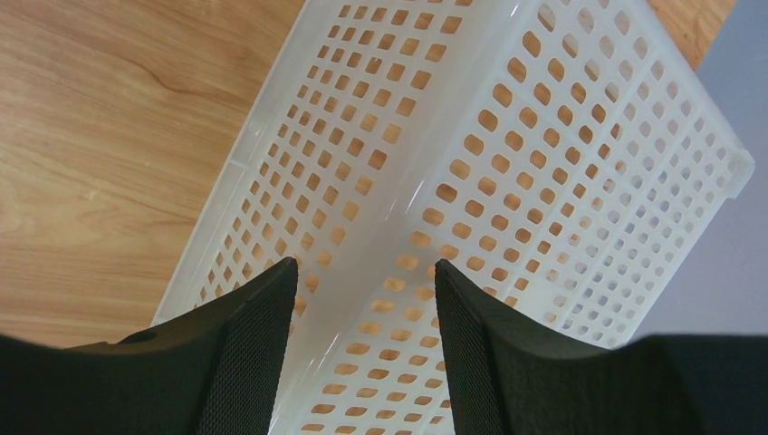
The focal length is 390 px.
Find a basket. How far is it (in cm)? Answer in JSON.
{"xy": [494, 135], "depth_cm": 14.4}
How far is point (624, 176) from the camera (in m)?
0.195
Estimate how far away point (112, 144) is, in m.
0.176
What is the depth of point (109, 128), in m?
0.173
